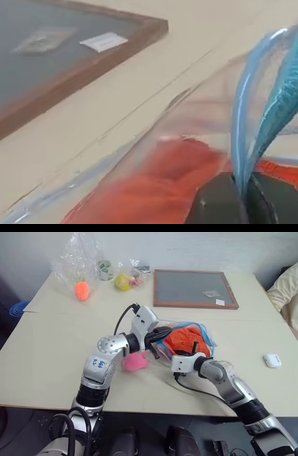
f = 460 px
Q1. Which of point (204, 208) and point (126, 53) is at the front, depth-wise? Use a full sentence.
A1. Of point (126, 53) and point (204, 208), the one nearer the lens is point (204, 208).

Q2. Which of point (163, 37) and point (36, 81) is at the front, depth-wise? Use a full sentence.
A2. Of point (36, 81) and point (163, 37), the one nearer the lens is point (36, 81).

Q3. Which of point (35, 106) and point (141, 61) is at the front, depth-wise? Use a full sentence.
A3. Of point (141, 61) and point (35, 106), the one nearer the lens is point (35, 106).

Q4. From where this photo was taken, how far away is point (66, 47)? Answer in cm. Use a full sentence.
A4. Point (66, 47) has a depth from the camera of 52.9 centimeters.

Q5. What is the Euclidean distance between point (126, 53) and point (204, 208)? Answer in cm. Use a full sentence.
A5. Point (126, 53) and point (204, 208) sit about 45.1 centimeters from each other.

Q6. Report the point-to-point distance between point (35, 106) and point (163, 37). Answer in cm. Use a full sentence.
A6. Measured point to point, point (35, 106) and point (163, 37) are 20.2 centimeters apart.

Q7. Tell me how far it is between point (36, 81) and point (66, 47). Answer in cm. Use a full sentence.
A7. Going straight from point (36, 81) to point (66, 47) covers 8.1 centimeters.

